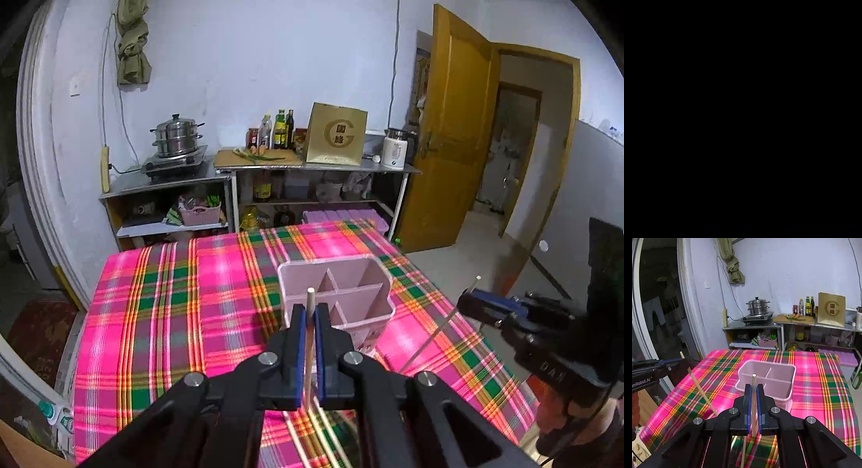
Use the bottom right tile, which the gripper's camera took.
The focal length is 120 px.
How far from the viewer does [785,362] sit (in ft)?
1.768

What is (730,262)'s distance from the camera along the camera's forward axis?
126.5 centimetres

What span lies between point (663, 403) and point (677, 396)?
0.288 ft

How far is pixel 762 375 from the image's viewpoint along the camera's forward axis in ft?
1.136

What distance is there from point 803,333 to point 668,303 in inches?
118.34

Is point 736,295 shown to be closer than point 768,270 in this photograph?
No

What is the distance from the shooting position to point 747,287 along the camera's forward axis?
151.5cm

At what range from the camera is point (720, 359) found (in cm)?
67.6

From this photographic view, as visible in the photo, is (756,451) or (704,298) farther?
(704,298)

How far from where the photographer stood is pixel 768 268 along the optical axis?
1.236 meters

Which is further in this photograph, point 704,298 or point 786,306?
point 786,306

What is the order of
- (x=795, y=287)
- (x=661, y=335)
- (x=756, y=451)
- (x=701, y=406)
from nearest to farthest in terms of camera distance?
(x=756, y=451), (x=701, y=406), (x=795, y=287), (x=661, y=335)

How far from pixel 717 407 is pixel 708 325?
1063mm

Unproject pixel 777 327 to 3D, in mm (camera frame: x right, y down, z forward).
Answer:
(308, -257, 1132)

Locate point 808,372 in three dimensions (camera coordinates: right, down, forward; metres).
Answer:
(0.260, 0.084, 0.438)

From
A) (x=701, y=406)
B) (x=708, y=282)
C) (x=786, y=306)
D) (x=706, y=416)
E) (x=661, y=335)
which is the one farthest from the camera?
(x=661, y=335)

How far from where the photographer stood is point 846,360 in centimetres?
95.1

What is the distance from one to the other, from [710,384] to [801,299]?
1411mm

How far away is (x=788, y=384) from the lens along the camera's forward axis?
262 mm

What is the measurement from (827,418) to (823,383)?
6.17 inches

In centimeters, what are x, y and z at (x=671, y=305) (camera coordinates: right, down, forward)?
(-193.3, -122.6, 230.5)

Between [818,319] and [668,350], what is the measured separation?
3.263 metres

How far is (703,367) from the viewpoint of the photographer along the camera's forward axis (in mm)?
631
